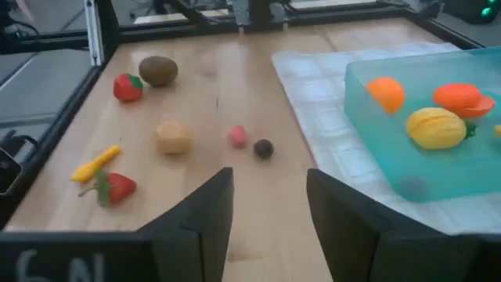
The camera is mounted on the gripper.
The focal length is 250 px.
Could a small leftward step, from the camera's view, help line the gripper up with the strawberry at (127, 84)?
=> yes
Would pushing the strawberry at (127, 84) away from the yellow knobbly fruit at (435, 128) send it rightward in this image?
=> no
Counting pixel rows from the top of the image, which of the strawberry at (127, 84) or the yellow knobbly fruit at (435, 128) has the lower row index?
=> the strawberry
